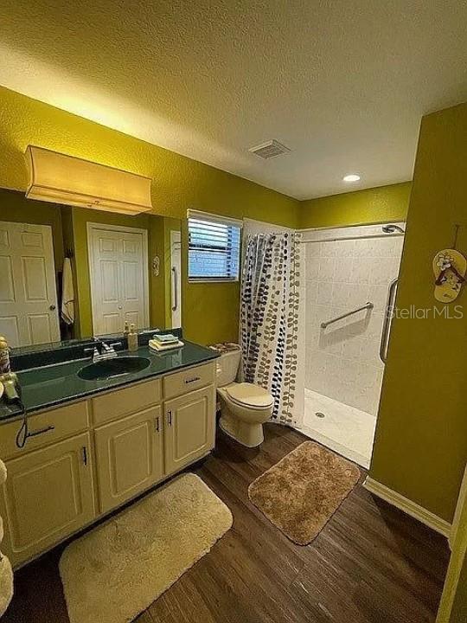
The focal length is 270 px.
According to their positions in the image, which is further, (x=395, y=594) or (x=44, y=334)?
(x=44, y=334)

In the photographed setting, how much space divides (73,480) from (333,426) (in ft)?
7.08

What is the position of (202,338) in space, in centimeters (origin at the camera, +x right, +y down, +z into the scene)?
(-29, 26, 250)

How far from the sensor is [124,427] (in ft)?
4.81

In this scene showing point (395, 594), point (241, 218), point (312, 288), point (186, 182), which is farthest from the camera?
point (312, 288)

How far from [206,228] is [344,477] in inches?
88.2

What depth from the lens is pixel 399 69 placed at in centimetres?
112

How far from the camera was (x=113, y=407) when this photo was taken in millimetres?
1405

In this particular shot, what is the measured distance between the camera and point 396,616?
1142 millimetres

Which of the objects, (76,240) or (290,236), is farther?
(290,236)

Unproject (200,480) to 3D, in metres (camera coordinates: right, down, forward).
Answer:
(-0.23, 1.17, 1.83)

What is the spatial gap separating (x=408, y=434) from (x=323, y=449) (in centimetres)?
76

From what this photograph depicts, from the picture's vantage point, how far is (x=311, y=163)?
208cm

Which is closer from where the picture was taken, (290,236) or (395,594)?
(395,594)

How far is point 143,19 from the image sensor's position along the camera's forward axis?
93 centimetres

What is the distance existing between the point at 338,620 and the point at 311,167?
2.68m

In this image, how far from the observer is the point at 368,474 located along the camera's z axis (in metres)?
1.84

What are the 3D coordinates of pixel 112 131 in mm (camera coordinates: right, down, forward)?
(-760, -1135, 1673)

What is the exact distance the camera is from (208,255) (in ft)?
8.05

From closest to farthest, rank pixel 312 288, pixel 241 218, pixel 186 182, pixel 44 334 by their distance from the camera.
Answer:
pixel 44 334
pixel 186 182
pixel 241 218
pixel 312 288

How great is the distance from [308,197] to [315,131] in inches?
57.6

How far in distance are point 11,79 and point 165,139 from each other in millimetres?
806

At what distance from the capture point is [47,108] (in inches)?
56.3
